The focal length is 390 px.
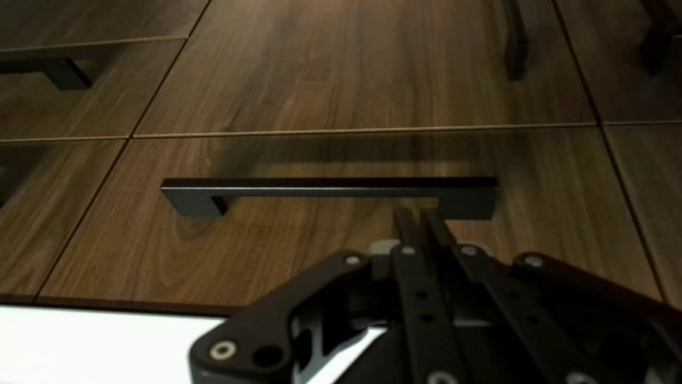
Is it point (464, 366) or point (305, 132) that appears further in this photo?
point (305, 132)

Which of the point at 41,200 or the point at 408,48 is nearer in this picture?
the point at 41,200

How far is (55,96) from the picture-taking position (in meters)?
0.422

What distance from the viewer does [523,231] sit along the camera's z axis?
240mm

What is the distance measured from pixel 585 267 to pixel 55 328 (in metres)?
0.319

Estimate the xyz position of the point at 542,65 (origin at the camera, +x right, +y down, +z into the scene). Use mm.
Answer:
(168, -109, 331)

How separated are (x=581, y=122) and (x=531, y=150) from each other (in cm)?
4.7

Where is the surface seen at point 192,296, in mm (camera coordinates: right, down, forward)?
(-95, 65, 246)

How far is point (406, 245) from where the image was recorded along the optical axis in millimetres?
131

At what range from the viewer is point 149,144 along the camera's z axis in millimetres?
342

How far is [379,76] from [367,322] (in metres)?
0.276

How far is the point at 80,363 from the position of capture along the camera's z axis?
228 millimetres

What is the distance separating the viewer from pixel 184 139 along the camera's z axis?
1.120 ft

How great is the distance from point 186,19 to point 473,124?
38.4 centimetres

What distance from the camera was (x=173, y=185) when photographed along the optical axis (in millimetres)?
262

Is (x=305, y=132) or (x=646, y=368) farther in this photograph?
(x=305, y=132)

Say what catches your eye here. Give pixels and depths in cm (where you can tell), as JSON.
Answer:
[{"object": "squared dark handle", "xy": [330, 188]}, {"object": "drawer", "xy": [266, 256], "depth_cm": 25.6}]

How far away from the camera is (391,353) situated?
85 mm
